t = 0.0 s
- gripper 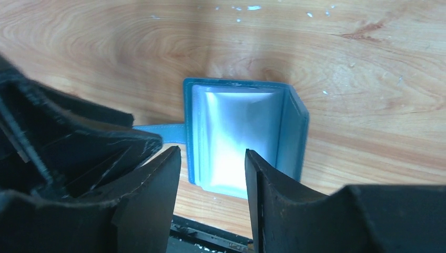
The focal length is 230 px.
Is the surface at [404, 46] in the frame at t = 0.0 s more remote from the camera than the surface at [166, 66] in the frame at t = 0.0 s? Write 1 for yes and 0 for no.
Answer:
0
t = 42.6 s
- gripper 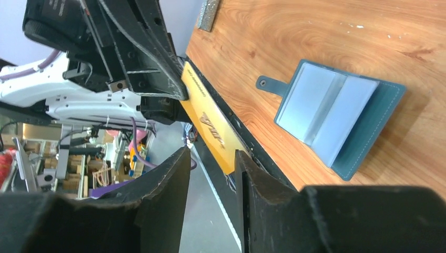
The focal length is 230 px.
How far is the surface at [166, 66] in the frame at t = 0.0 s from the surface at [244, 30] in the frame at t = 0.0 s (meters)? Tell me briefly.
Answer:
Looks like 0.073 meters.
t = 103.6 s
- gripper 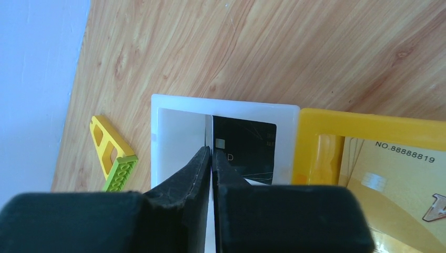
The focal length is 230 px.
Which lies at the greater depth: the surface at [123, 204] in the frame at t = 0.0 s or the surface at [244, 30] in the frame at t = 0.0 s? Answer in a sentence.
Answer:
I'd go with the surface at [244, 30] in the frame at t = 0.0 s.
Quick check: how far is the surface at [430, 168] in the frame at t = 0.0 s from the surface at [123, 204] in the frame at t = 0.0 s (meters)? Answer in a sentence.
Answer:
My estimate is 0.204 meters.
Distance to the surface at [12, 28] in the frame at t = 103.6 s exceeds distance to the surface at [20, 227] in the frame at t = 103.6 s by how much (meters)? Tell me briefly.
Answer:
Roughly 0.341 meters farther from the camera.
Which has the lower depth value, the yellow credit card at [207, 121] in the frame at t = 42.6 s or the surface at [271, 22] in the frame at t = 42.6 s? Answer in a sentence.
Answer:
The yellow credit card at [207, 121] in the frame at t = 42.6 s is closer to the camera.
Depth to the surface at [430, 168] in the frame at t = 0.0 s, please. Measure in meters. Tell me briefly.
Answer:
Somewhere near 0.161 meters.
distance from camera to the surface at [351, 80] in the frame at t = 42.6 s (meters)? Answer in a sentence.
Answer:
It's about 0.246 meters away.
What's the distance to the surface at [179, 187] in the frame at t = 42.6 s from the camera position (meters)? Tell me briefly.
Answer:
Roughly 0.115 meters.
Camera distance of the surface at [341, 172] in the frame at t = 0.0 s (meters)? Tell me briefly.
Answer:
0.180 meters from the camera.
